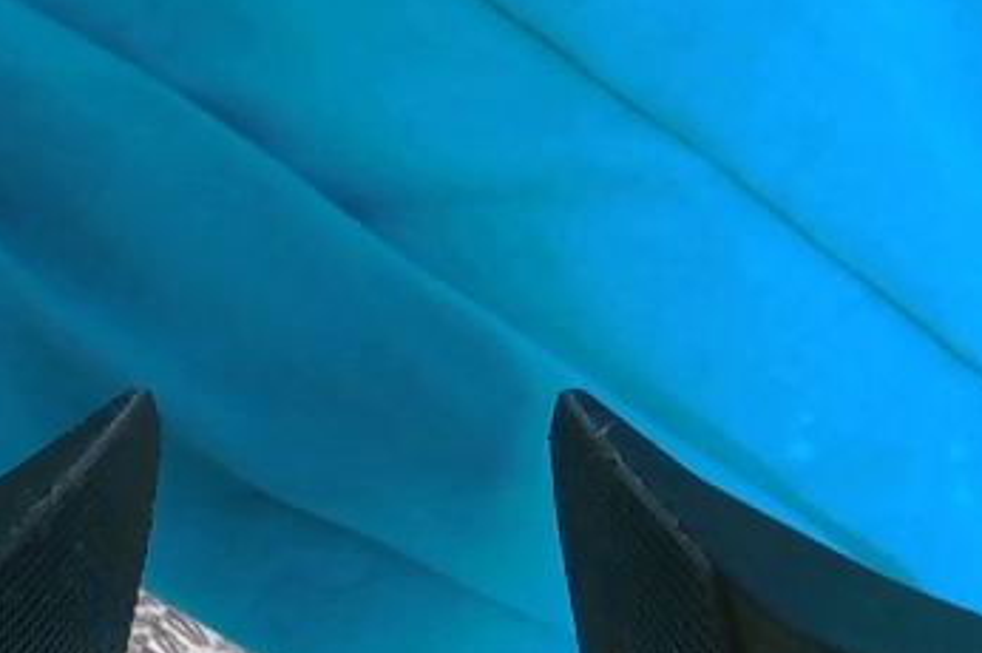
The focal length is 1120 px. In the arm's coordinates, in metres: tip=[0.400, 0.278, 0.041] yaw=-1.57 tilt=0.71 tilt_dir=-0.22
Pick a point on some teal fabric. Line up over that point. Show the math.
Teal fabric: at (350, 15)
Spot straight below the gripper: (329, 373)
Offset right in the picture ≈ 0.004 m
Offset up in the picture ≈ 0.053 m
Picture right, in the arm's axes = (cos(yaw), sin(yaw)) = (cos(-1.57), sin(-1.57)) = (0.001, -1.000)
Picture up, in the arm's axes = (-sin(yaw), cos(yaw)) = (1.000, 0.001)
Move = offset right · picture right + offset up · picture up = 0.004 · (0.001, -1.000) + 0.053 · (1.000, 0.001) = (0.053, -0.004) m
Target = tip + move = (0.400, 0.278) + (0.053, -0.004) = (0.453, 0.274) m
Length of the move = √(0.053² + (-0.004)²) = 0.053 m
Lined up before moving (within 0.02 m)? 0.053 ≥ 0.02, so no
